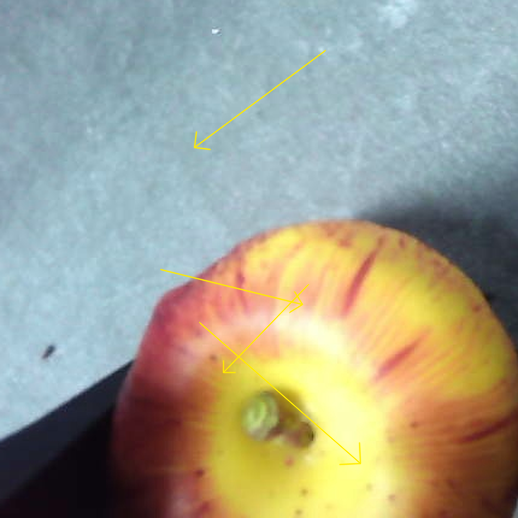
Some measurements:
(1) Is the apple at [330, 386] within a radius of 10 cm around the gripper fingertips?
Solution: Yes
